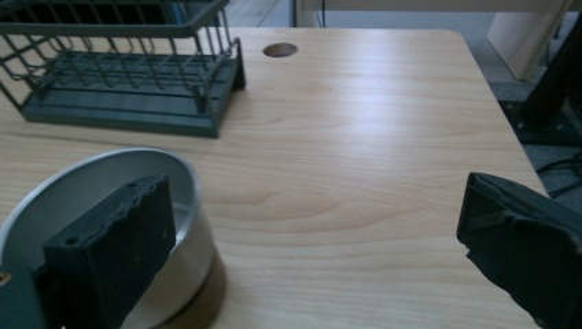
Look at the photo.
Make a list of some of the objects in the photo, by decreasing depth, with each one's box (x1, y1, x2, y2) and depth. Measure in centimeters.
1. dark green dish rack: [0, 0, 246, 137]; 32.3 cm
2. silver metal pot: [0, 148, 214, 329]; 14.5 cm

